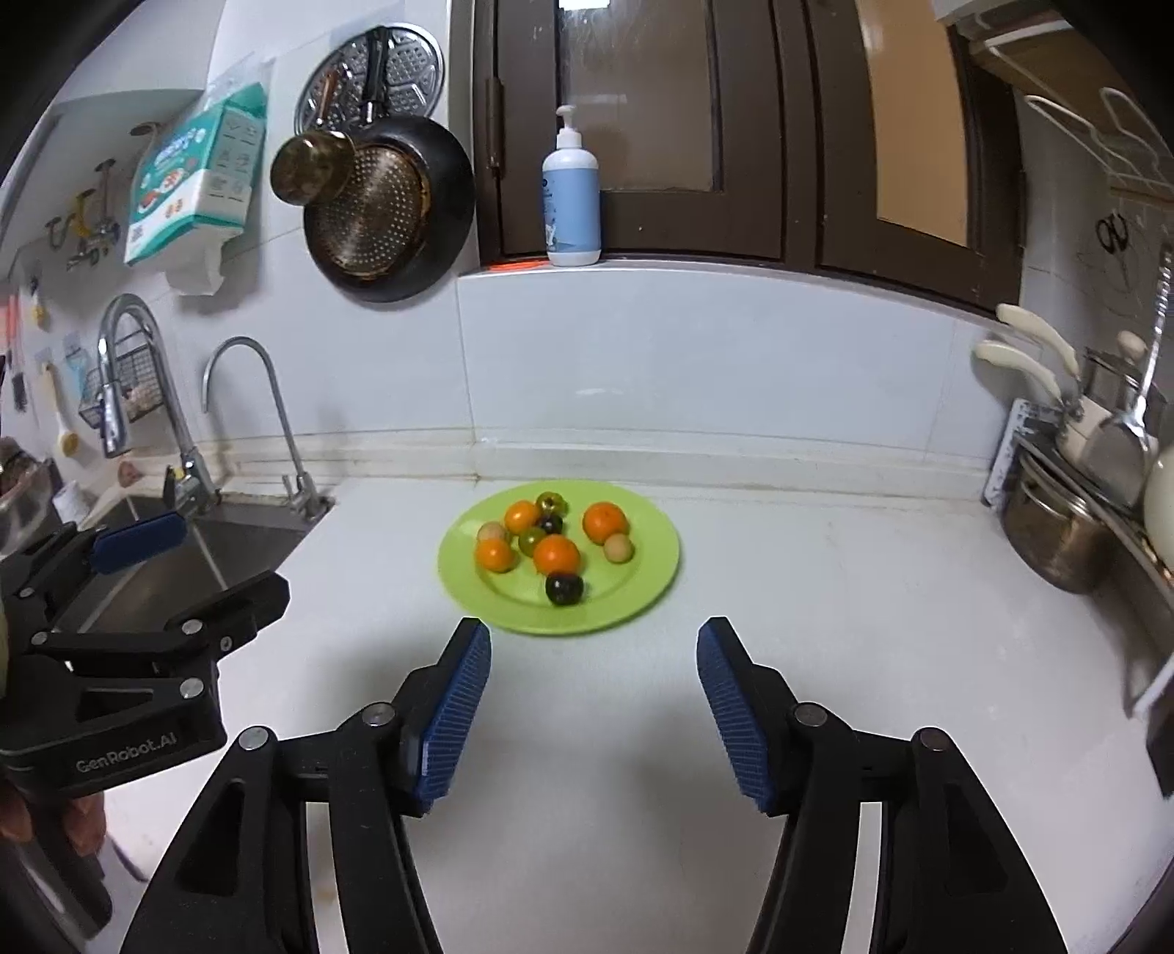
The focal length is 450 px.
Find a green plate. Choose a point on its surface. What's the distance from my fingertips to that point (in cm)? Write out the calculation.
Where the fingertips would meet: pixel (597, 628), depth ~ 12.9 cm
Green plate: pixel (511, 601), depth ~ 36.2 cm
Forward = object depth - fingertip depth = 36.2 - 12.9 = 23.3 cm
Right of the fingertips ~ -6.8 cm
Down from the fingertips ~ 4.3 cm
Total distance = sqrt(forward**2 + right**2 + down**2) = sqrt(23.3**2 + (-6.8)**2 + 4.3**2) = 24.6 cm
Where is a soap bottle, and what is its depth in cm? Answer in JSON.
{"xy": [569, 170], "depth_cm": 36.6}
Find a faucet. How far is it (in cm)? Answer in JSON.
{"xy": [303, 501], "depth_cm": 49.0}
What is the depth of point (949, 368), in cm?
40.8
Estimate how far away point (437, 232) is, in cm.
37.9
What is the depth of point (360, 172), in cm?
33.0
